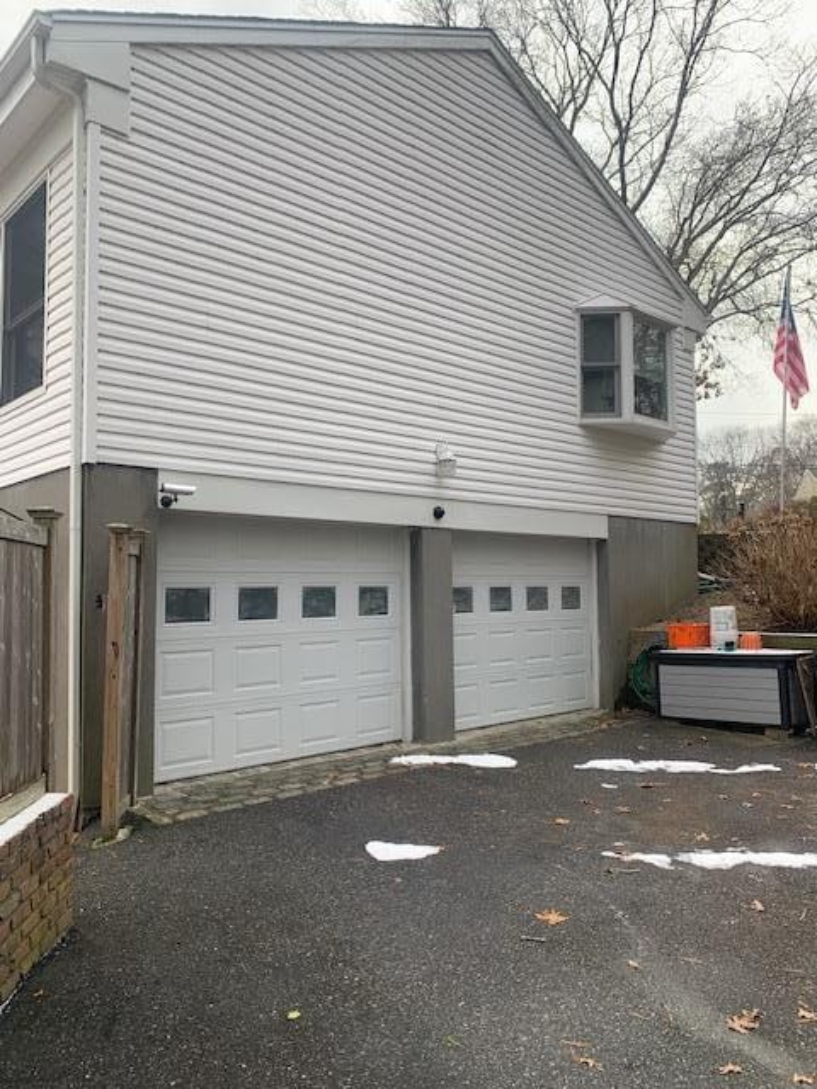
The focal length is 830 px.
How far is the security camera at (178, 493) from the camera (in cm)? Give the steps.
Opposite edges: (157, 492), (195, 492)
Real size ≈ 28.7 cm
Size in the image = 195 - 157 = 38 px
Distance from the camera = focal length × real size / size in the image = 830 × 28.7 / 38 = 626.9 cm
